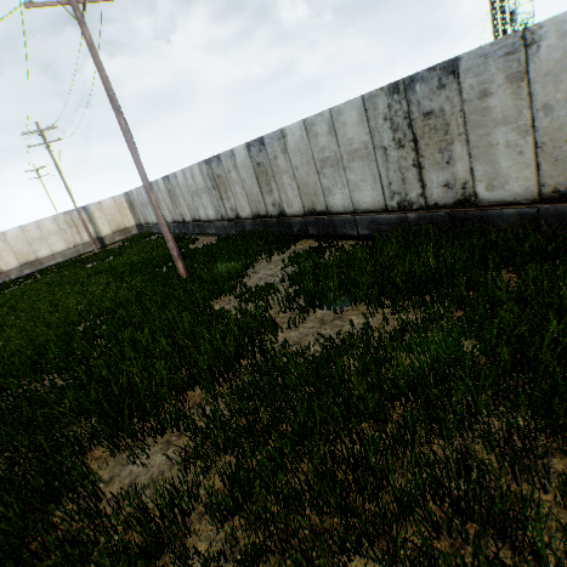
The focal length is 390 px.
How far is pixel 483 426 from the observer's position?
380 cm

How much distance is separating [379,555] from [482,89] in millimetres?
7709

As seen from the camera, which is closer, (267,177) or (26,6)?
(26,6)

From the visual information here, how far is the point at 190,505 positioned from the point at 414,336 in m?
3.58

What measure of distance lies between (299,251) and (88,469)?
8.29 meters

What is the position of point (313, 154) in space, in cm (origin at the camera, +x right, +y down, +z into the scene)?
(91, -389, 1176)

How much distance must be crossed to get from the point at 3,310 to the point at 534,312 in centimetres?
1974

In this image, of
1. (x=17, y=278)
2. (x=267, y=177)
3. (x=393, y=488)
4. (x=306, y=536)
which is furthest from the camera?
(x=17, y=278)

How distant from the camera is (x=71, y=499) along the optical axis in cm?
460

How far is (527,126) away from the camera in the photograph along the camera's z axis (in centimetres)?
697

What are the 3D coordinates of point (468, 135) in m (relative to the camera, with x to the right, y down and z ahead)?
(3.69, -2.97, 7.86)

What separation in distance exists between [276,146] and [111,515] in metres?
11.6

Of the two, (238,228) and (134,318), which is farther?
(238,228)

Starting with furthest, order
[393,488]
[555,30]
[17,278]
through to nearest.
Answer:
[17,278], [555,30], [393,488]

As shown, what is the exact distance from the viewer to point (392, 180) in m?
9.81

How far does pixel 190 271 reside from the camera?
44.2 feet

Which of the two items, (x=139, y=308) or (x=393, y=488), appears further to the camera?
(x=139, y=308)

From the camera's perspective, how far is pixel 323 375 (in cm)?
525

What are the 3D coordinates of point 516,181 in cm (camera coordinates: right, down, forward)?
(444, -195, 750)

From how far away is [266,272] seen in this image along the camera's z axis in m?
11.5

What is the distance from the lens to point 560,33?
6087 mm

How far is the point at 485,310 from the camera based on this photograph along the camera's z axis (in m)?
5.63

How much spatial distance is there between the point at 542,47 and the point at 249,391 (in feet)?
23.4
